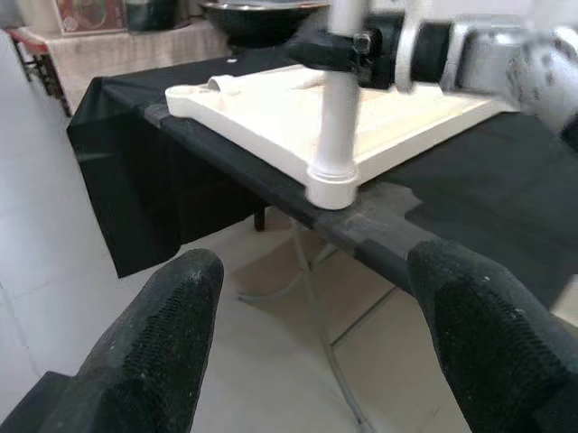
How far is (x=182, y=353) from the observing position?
0.230 feet

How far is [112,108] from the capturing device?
2.463ft

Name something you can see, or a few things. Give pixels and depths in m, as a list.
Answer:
- leg (342, 90): 0.313 m
- white tabletop (272, 112): 0.539 m

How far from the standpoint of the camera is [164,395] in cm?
6.3

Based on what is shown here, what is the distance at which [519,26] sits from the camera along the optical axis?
0.843 ft

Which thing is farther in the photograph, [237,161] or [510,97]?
[237,161]

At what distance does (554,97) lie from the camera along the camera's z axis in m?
0.24

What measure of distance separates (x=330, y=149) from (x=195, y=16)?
1.13 meters

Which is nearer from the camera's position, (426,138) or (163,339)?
(163,339)

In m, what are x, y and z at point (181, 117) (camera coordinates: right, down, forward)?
(-0.174, -0.151, 0.576)

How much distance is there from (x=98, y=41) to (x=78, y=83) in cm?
12.8

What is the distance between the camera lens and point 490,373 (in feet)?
0.22

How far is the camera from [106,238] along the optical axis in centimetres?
89.1

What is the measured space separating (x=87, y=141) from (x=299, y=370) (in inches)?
28.44

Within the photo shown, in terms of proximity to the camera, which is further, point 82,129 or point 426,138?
point 82,129

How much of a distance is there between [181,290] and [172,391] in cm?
2.0

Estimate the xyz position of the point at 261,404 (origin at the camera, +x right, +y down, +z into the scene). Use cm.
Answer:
(-7.3, 44.9, 86.2)

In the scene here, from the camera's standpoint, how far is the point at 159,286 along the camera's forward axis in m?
0.08
